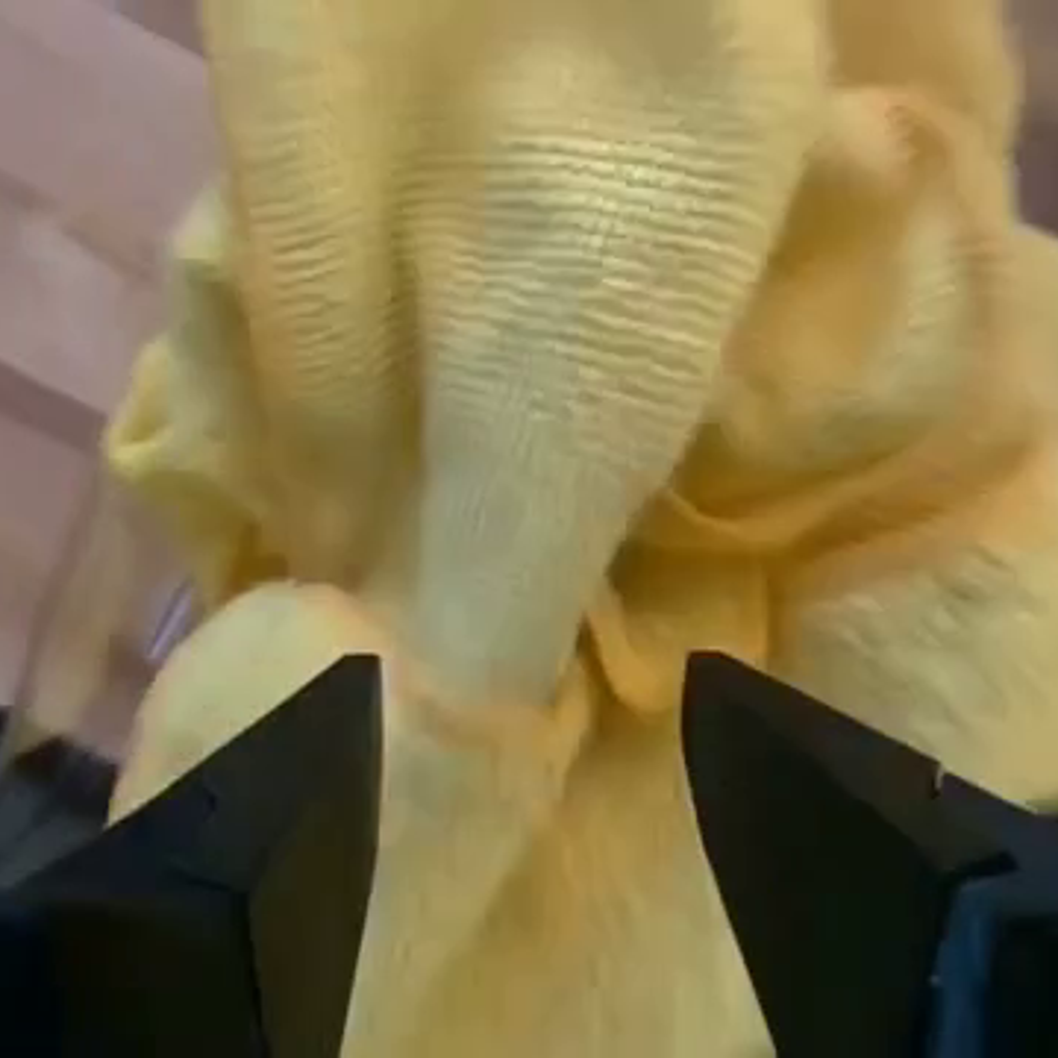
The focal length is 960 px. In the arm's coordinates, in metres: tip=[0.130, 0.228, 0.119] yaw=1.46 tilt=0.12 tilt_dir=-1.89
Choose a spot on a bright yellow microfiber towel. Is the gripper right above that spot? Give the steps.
Bright yellow microfiber towel: pixel (636, 380)
Going straight down, the gripper lands at: (553, 635)
Offset right in the picture ≈ 0.008 m
Offset up in the picture ≈ 0.033 m
Picture right, in the arm's axes = (cos(yaw), sin(yaw)) = (cos(1.46), sin(1.46)) = (0.111, 0.994)
Picture up, in the arm's axes = (-sin(yaw), cos(yaw)) = (-0.994, 0.111)
Move = offset right × picture right + offset up × picture up = 0.008 × (0.111, 0.994) + 0.033 × (-0.994, 0.111) = (-0.032, 0.012) m
Target = tip + move = (0.130, 0.228) + (-0.032, 0.012) = (0.098, 0.240) m
Distance to move = √((-0.032)² + 0.012²) = 0.034 m
Lined up (within 0.02 m)? 0.034 ≥ 0.02, so no
